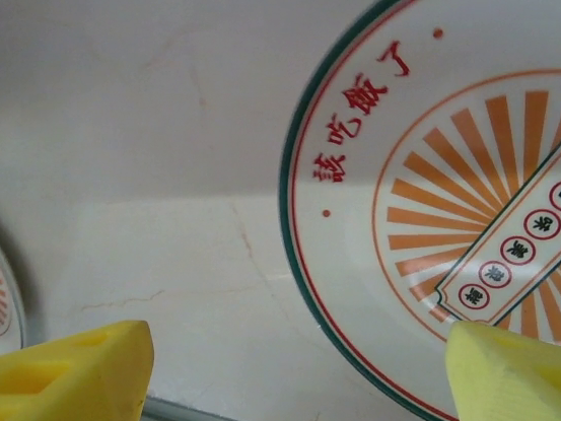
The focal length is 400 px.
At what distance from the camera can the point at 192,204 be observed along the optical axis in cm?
22.0

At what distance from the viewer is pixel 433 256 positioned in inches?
6.25

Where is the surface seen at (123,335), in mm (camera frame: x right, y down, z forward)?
(-32, 26, 84)

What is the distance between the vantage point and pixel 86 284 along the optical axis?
29.2 cm

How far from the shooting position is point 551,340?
0.145m

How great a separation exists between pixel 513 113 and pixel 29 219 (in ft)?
1.057

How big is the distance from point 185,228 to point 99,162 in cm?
7.3

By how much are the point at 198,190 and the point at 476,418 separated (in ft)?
0.550

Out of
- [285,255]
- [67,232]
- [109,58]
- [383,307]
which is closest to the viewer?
[383,307]

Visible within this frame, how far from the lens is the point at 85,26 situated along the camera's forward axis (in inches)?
8.78

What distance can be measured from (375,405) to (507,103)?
0.496 feet

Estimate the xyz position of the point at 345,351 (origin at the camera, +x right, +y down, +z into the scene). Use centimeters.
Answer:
(3.0, 6.5, 18.4)

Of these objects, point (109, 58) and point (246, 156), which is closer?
point (246, 156)

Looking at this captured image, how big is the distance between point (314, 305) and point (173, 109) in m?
0.123

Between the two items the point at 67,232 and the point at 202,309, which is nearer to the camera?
the point at 202,309

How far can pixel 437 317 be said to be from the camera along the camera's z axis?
0.541ft

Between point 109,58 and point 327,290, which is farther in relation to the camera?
point 109,58

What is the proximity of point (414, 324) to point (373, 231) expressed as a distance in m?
0.044

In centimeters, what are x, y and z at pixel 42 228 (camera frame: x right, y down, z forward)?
(-17.7, 1.3, 30.1)

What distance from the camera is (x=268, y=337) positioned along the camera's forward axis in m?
0.220

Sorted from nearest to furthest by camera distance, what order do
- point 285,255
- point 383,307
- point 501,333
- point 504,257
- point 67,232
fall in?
point 501,333, point 504,257, point 383,307, point 285,255, point 67,232

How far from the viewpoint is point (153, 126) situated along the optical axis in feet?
0.716

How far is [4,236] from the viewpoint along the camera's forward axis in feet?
1.079
